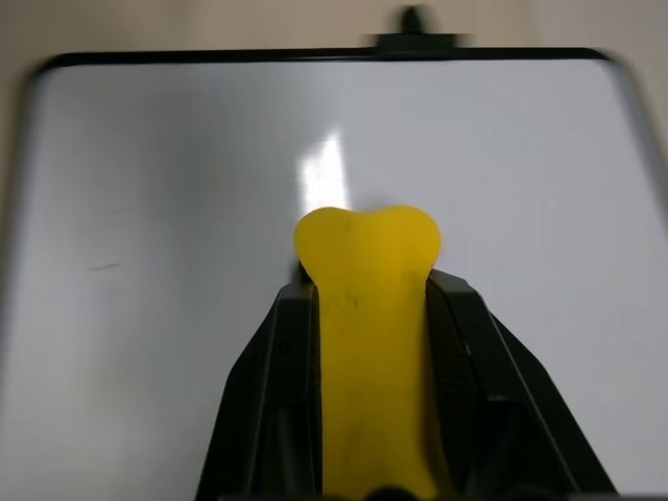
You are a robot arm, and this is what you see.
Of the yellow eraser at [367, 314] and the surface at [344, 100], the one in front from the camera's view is the yellow eraser at [367, 314].
